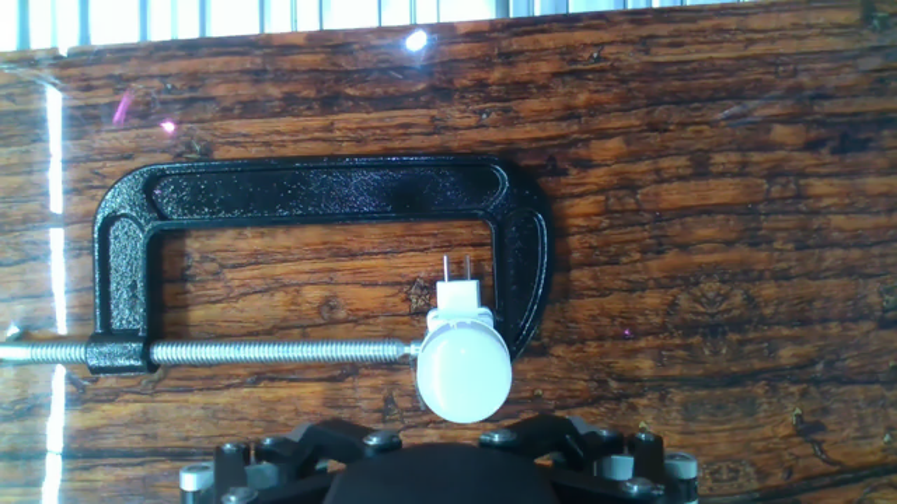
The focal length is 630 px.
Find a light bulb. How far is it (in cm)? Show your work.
Location: (463, 371)
Edges: (423, 339), (502, 339)
Size in pixels = 502 - 423 = 79 px
Physical size ≈ 4.1 cm
Distance = focal length × physical size / size in pixels = 630 × 4.1 / 79 = 32.7 cm
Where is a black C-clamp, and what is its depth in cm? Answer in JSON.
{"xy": [323, 192], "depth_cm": 41.0}
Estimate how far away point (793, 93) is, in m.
0.427
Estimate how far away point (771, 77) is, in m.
0.427
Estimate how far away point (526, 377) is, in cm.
42.3
